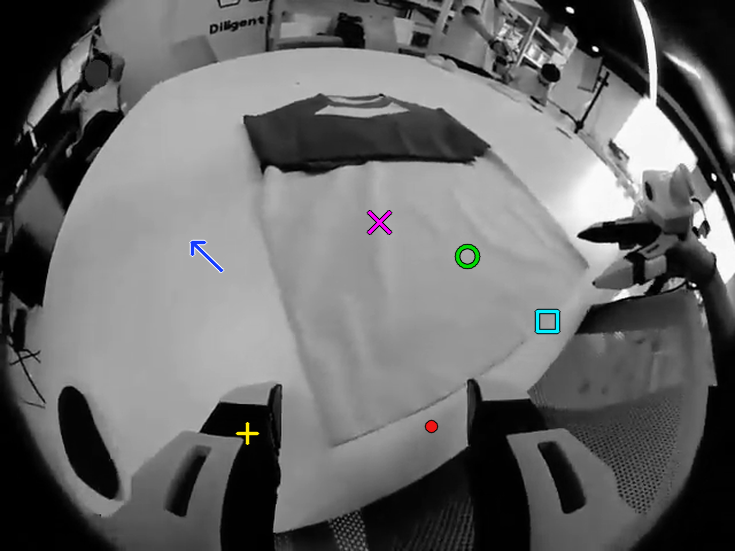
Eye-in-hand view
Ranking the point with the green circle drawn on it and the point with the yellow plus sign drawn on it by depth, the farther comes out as the point with the green circle drawn on it.
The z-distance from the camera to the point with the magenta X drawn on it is 23 centimeters.
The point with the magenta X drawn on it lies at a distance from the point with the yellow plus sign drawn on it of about 21 centimeters.
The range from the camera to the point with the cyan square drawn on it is 21 centimeters.
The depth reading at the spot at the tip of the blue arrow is 19 centimeters.
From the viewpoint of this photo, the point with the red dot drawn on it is 14 centimeters away.
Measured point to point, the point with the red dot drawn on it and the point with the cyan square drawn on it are 17 centimeters apart.
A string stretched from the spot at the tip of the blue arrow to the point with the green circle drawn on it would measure 27 centimeters.
